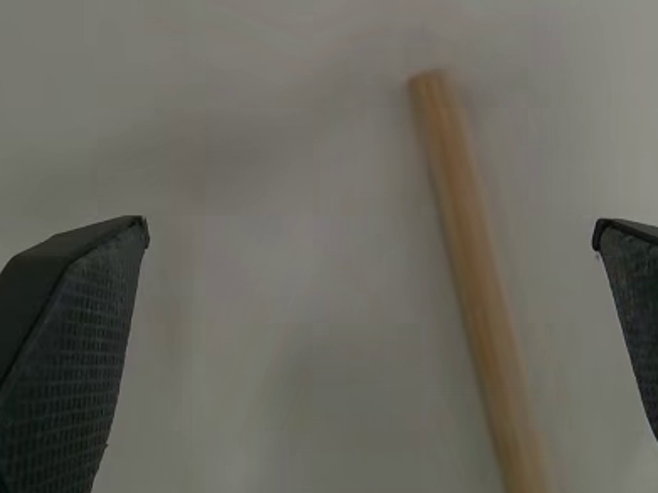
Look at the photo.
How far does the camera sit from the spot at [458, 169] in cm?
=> 12.6
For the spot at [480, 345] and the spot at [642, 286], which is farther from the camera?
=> spot at [480, 345]
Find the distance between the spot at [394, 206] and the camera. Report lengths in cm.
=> 12.2
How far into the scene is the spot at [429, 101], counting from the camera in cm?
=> 12.5
